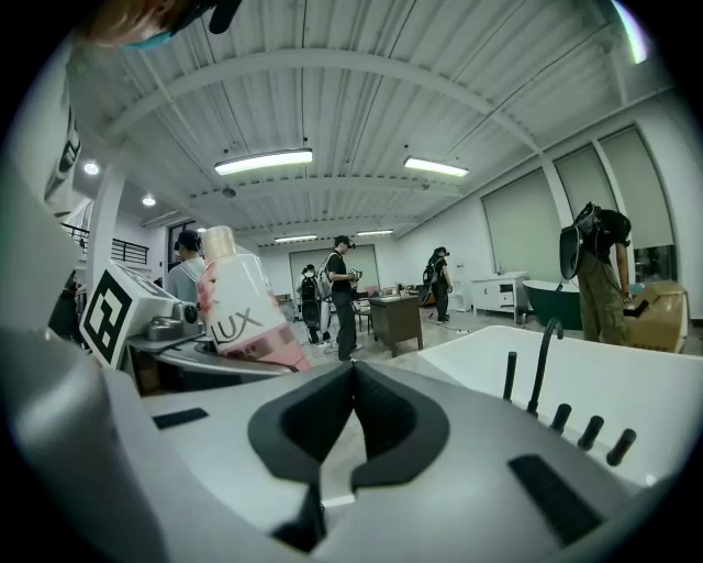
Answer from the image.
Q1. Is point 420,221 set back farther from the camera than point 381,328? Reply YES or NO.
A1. YES.

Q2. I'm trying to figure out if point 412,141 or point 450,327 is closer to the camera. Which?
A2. Point 412,141.

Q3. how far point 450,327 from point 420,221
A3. 362cm.

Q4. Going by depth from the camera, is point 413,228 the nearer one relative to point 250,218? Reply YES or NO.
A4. NO.

